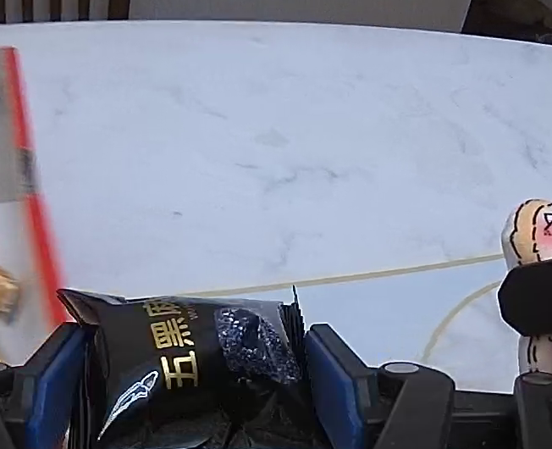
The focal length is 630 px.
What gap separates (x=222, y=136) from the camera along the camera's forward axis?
448 millimetres

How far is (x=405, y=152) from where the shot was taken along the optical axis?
47.4 cm

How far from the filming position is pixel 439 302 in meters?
0.373

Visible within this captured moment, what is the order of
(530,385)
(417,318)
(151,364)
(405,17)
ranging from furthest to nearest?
(405,17), (417,318), (151,364), (530,385)

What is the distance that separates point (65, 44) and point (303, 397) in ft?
1.476

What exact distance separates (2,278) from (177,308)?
0.199 meters

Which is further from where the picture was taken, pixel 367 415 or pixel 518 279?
pixel 518 279

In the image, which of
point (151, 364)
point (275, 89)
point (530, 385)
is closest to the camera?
point (530, 385)

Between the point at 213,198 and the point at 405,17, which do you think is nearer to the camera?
the point at 213,198

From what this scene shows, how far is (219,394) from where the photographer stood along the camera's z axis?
5.31 inches

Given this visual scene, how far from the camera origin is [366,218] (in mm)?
414

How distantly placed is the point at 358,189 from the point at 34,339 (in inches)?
9.28

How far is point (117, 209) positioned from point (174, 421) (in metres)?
0.265

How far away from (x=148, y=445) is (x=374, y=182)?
0.335 m

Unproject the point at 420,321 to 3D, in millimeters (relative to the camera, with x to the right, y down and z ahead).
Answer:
(84, 56, 359)

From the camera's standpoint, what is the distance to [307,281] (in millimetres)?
366

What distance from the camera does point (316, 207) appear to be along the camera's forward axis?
1.354 feet

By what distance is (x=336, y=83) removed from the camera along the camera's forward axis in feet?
1.728

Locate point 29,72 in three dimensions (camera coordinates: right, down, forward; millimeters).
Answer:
(-194, -120, 464)

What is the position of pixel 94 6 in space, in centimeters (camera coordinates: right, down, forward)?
(-33.3, -40.6, 109.7)

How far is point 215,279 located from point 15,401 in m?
0.258

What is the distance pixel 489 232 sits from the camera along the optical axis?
42.5 cm
